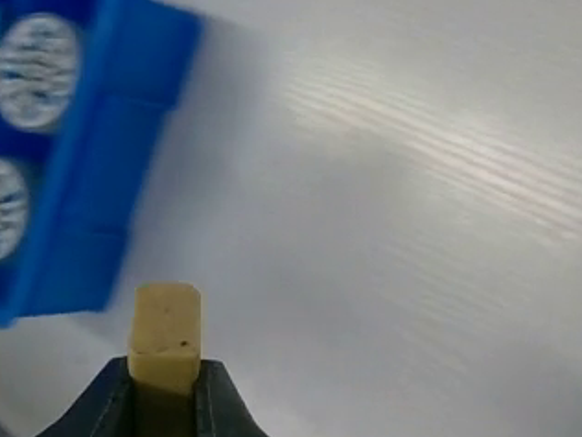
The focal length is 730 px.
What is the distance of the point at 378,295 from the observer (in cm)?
36.6

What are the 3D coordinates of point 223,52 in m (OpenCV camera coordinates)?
(-0.039, -0.093, 0.415)

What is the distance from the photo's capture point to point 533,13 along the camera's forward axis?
13.51 inches

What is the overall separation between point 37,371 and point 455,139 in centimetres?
30.6

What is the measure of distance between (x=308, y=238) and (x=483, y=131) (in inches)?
3.92

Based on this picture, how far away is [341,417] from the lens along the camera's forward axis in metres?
0.37

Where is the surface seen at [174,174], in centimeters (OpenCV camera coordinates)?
(-7.0, -2.6, 42.6)

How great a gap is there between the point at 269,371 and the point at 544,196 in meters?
0.16

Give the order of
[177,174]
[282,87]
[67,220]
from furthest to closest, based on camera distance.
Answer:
[177,174] → [282,87] → [67,220]

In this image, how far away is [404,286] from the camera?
360 mm

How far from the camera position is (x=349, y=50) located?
38.2 centimetres

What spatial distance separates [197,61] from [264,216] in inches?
3.97

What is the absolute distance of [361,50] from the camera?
37.8 cm

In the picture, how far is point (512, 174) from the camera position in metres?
0.34

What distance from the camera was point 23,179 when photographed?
0.39m

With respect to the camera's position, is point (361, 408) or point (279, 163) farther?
point (279, 163)

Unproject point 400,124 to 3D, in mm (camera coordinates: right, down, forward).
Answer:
(52, -45, 367)

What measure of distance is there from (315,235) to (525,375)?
12.1 centimetres

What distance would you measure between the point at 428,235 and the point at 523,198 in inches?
1.78

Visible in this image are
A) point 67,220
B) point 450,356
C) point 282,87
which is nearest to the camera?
point 450,356

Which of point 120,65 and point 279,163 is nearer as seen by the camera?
point 120,65

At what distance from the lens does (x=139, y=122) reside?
40.5 cm

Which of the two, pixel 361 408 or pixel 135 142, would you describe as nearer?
pixel 361 408
